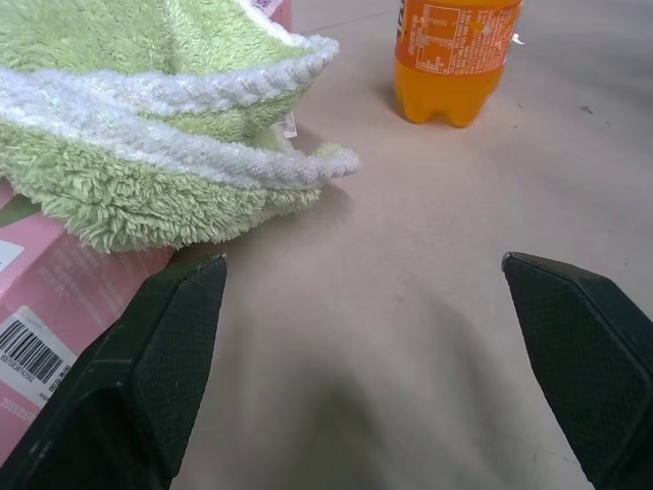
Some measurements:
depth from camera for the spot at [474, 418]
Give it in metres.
0.120 m
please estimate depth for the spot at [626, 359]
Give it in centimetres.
6.1 cm
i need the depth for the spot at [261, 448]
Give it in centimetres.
11.6 cm
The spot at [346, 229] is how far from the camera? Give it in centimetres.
17.6 cm
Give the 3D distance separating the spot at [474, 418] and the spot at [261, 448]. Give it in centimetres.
6.4 cm
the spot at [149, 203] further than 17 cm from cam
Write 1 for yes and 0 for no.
0
